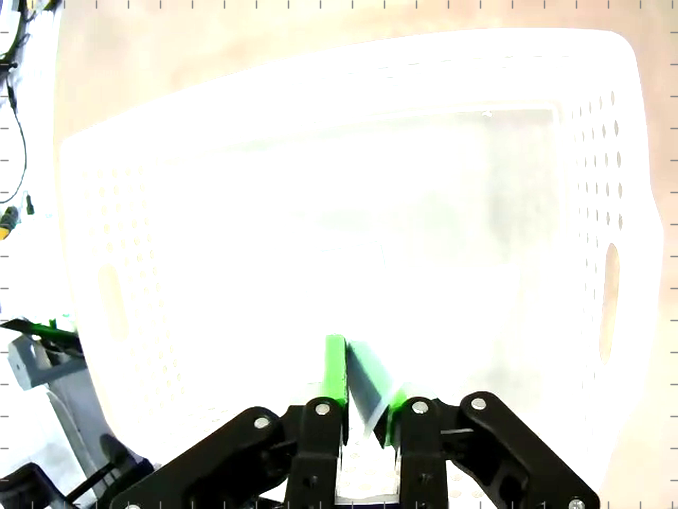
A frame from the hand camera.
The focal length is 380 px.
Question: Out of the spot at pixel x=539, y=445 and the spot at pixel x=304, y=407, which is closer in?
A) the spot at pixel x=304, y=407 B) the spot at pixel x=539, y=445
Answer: B

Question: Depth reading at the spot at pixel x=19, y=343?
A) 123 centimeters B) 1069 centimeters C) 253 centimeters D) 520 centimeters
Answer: A

